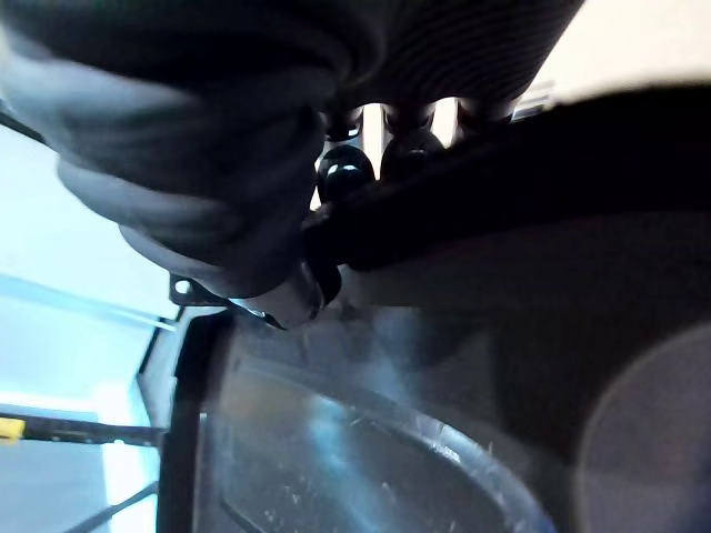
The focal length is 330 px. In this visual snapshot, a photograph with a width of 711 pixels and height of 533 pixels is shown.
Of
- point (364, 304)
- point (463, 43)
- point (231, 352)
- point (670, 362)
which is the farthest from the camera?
point (231, 352)

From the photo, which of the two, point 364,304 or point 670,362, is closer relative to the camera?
point 670,362

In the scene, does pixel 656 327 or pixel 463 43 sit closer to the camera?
pixel 463 43

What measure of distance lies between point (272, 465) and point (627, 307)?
149 millimetres

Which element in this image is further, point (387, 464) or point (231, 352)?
point (231, 352)

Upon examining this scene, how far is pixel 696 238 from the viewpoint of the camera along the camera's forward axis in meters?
0.080

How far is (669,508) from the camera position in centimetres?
7.8

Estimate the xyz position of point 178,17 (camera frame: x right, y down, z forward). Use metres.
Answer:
(-0.018, -0.028, 0.036)

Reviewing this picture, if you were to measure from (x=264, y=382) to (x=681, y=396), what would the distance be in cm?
14.9

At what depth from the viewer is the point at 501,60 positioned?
0.206 ft

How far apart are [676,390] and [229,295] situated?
11.1 cm

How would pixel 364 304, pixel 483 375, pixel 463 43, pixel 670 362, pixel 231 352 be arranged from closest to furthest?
pixel 463 43 < pixel 670 362 < pixel 483 375 < pixel 364 304 < pixel 231 352

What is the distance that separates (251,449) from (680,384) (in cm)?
16.3

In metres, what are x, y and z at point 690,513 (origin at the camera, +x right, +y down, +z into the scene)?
(0.080, 0.055, 0.075)

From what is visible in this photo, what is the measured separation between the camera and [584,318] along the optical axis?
9.3 centimetres

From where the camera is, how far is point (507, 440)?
0.100 metres

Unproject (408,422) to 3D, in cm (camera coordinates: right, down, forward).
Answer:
(2.2, 5.1, 11.8)

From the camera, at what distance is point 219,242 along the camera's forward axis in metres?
0.061

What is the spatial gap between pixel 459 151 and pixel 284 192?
0.190 feet

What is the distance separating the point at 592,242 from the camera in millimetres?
93

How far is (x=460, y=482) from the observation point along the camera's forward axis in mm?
105

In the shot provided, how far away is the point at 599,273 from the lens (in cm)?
9.2

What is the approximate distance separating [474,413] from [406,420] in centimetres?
2.4
